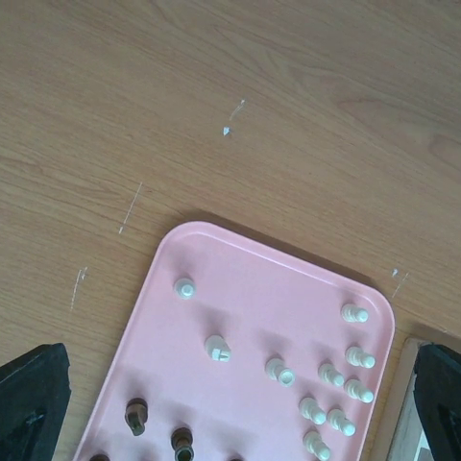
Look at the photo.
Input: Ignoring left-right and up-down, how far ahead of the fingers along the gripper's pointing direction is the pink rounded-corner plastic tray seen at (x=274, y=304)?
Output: Around 19.7 centimetres forward.
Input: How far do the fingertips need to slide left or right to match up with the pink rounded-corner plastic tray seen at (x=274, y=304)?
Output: Looks like 2.8 centimetres right.
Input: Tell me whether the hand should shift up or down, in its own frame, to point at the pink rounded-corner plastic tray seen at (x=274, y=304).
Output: Go down.
